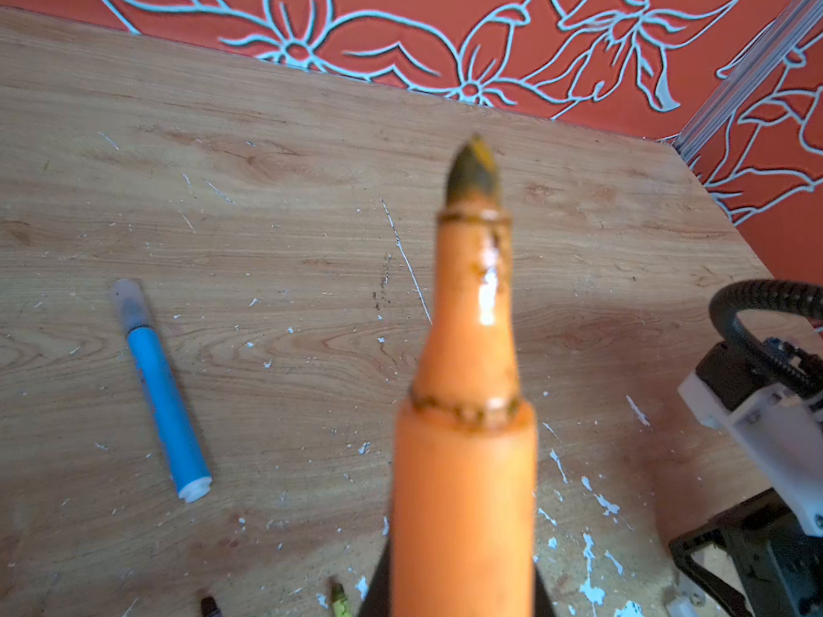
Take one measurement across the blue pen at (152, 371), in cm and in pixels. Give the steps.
Actual span ≈ 13.8 cm
Endpoints: (119, 280), (199, 498)
Span in pixels = √((199 - 119)² + (498 - 280)²) = 232 px
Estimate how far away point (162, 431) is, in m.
0.22
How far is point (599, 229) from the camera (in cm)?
49.3
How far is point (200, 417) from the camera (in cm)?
23.7
